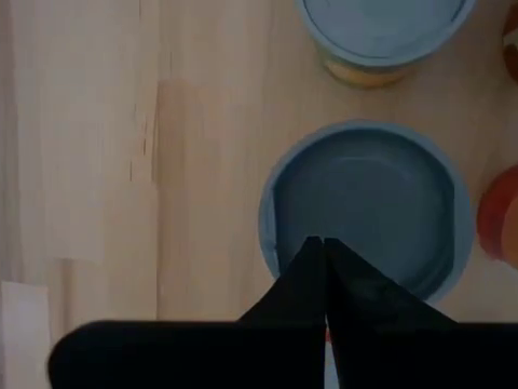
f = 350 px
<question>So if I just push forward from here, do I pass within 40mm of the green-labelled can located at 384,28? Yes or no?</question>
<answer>No.</answer>
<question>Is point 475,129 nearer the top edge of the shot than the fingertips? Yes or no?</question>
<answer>Yes.</answer>
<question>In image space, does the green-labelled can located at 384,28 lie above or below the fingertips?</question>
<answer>Above.</answer>
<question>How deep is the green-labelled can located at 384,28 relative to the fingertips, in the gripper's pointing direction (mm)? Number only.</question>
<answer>49</answer>
